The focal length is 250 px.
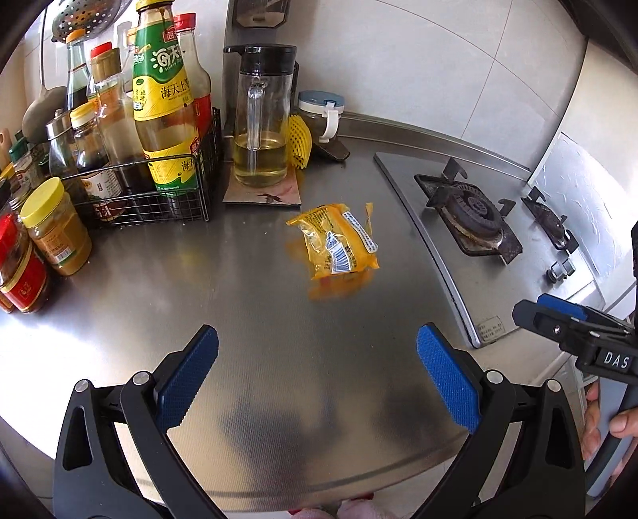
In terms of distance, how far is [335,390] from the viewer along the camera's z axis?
188mm

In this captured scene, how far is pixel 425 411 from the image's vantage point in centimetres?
18.2

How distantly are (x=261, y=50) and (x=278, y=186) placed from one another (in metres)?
0.192

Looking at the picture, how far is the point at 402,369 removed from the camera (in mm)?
207

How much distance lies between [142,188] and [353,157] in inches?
14.35

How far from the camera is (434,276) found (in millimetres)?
286

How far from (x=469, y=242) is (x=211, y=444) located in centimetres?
41.2

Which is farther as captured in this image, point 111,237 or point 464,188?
point 464,188

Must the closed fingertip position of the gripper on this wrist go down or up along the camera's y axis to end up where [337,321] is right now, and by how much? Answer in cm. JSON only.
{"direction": "down", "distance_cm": 2.7}

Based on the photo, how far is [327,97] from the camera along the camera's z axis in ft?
1.209

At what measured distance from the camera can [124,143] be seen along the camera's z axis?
0.186 m

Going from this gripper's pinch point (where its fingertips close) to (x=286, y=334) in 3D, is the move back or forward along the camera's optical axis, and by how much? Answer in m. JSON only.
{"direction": "forward", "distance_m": 0.083}

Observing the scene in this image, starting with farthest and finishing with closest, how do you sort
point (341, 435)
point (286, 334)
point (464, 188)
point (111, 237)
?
point (464, 188), point (111, 237), point (286, 334), point (341, 435)

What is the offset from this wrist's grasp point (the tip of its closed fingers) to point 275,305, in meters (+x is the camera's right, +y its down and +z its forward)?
(-0.042, 0.011, 0.099)

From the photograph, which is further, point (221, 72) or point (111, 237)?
point (221, 72)

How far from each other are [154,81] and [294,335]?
27.0cm

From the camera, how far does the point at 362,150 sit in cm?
46.8

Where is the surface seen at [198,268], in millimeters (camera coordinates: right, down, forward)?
(-128, 12, 239)

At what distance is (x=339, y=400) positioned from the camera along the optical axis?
0.598 feet

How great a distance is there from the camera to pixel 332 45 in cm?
34.5

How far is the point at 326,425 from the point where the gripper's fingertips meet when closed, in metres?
0.110

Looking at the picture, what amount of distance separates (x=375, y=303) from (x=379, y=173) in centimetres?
27.0

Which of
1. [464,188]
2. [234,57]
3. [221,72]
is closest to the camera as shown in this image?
[221,72]

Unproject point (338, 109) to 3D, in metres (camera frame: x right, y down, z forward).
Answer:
(0.033, -0.253, 0.367)

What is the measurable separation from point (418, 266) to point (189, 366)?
278 mm

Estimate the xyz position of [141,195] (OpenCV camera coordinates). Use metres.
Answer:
(-0.203, -0.070, 0.220)

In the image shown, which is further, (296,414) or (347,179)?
(347,179)
